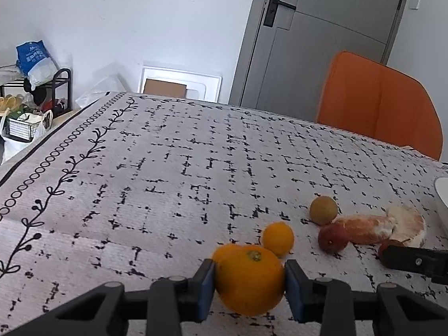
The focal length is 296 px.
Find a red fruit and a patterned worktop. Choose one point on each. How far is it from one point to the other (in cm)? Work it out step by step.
Red fruit: at (333, 238), depth ≈ 22.3 cm
Patterned worktop: at (160, 185), depth ≈ 24.5 cm
Difference in the image plane ≈ 14.8 cm
Depth difference = 24.5 - 22.3 = 2.2 cm
Total distance = √(difference in the image plane² + depth difference²) = √(14.8² + 2.2²) = 15.0 cm
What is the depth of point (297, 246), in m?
0.230
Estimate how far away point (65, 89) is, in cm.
145.0
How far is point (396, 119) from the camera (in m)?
0.810
